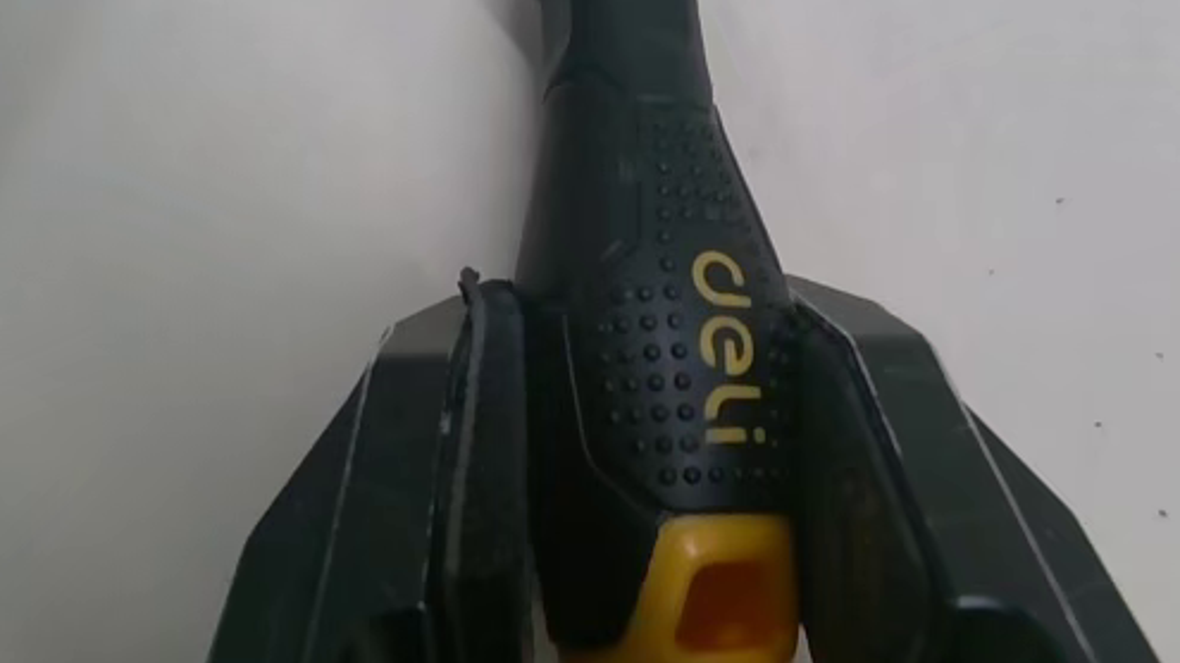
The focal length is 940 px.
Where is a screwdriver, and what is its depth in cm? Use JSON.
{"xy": [651, 289], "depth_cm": 8.0}
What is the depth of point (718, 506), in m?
0.074
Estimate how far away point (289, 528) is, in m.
0.061
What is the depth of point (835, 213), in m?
0.103
